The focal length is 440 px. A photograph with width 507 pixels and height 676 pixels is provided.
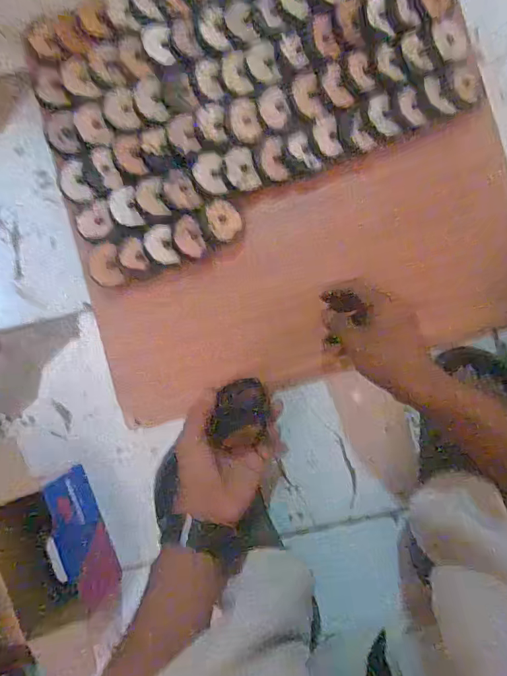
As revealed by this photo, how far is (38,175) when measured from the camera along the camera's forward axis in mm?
521

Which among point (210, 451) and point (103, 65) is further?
point (103, 65)

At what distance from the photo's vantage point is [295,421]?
20.23 inches

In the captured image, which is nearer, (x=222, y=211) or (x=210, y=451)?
(x=210, y=451)

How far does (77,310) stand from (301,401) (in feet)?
0.939

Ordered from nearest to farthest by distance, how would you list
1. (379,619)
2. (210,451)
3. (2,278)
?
(210,451) < (379,619) < (2,278)

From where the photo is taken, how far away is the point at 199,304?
1.643ft

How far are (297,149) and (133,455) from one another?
1.293ft

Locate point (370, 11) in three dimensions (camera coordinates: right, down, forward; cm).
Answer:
(12.7, -35.3, 47.9)

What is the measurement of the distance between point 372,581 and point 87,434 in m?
0.363

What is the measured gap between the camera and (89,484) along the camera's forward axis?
514mm

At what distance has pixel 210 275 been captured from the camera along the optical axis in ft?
1.629

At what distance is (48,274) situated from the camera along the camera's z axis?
0.529m

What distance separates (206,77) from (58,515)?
49.0 cm

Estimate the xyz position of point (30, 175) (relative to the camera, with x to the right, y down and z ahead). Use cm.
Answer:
(-26.5, -19.3, 52.4)

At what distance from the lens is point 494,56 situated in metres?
0.503

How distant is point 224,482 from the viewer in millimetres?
411

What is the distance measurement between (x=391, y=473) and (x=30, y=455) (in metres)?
0.416

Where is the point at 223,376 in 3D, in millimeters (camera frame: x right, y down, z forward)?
(-34, 44, 506)

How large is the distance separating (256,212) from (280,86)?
13.9 centimetres

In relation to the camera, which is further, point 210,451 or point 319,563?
point 319,563

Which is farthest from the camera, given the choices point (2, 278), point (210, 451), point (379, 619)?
point (2, 278)

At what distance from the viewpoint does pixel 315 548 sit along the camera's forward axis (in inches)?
19.74
